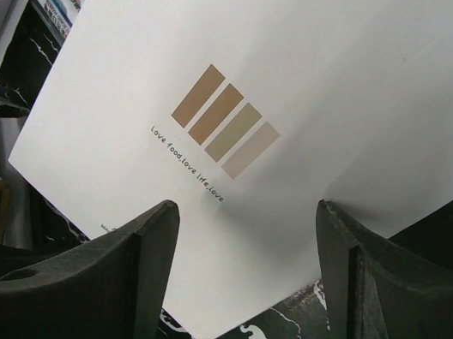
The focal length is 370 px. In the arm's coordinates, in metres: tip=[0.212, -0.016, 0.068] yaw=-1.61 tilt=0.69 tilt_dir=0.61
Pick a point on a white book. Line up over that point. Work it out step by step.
White book: pixel (355, 82)
Going straight down, the gripper lands at: (257, 198)
Gap right in the image ≈ 0.038 m
Gap up in the image ≈ 0.051 m
Image right, in the arm's axes = (cos(yaw), sin(yaw)) = (cos(-1.61), sin(-1.61)) = (-0.039, -0.999)
Image up, in the arm's axes = (-sin(yaw), cos(yaw)) = (0.999, -0.039)
Move = gap right · image right + gap up · image up = 0.038 · (-0.039, -0.999) + 0.051 · (0.999, -0.039) = (0.049, -0.040) m
Target = tip + move = (0.212, -0.016) + (0.049, -0.040) = (0.261, -0.056) m
Length of the move = √(0.049² + (-0.040)²) = 0.063 m
Lined up to begin with (within 0.02 m)? 0.063 ≥ 0.02, so no
